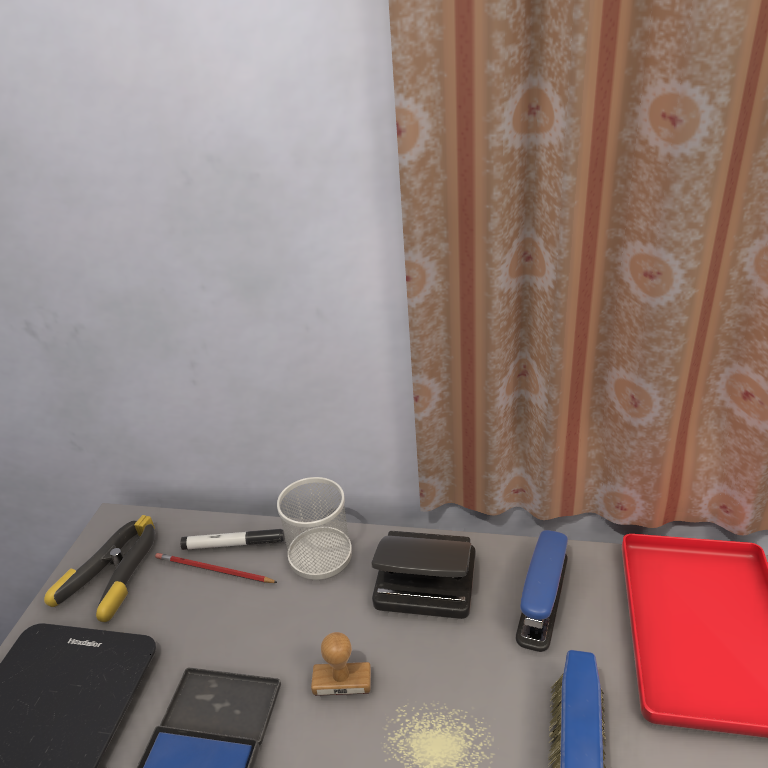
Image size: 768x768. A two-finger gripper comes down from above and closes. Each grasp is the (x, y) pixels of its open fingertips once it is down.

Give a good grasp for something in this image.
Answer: [[303, 659], [374, 655]]

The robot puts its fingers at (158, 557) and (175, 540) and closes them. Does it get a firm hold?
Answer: No

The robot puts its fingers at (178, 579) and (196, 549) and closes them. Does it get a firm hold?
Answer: No

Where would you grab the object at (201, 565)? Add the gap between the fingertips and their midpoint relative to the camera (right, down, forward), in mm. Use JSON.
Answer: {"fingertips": [[205, 585], [223, 555]], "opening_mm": 50, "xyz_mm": [-216, 237, 914]}

